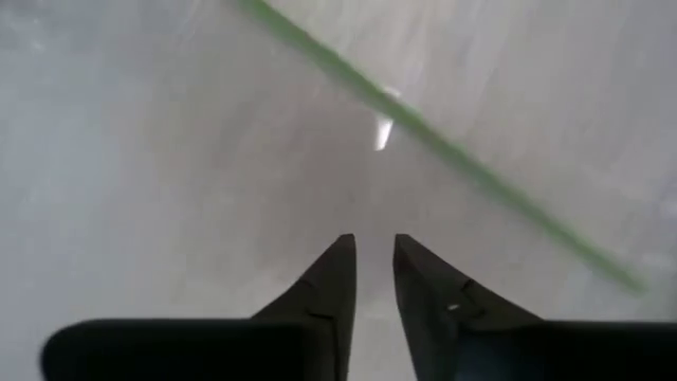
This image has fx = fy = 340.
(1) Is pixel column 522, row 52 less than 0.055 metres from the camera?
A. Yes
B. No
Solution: B
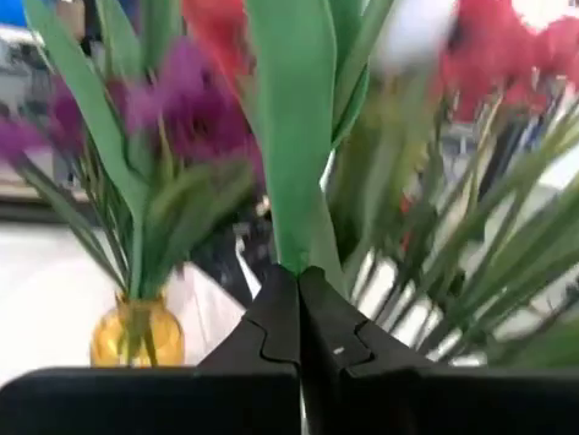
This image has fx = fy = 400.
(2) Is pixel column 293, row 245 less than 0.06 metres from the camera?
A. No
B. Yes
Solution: A
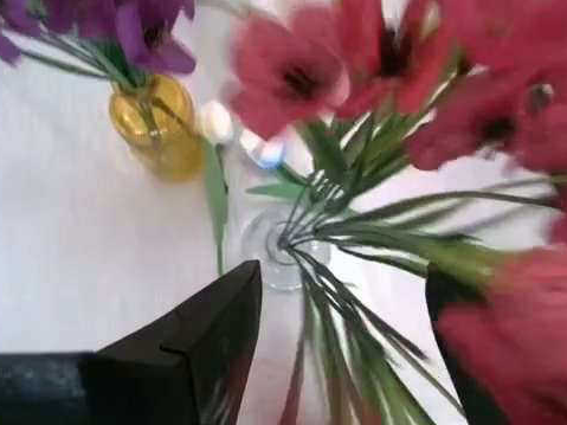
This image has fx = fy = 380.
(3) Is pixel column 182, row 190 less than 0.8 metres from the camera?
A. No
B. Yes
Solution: B
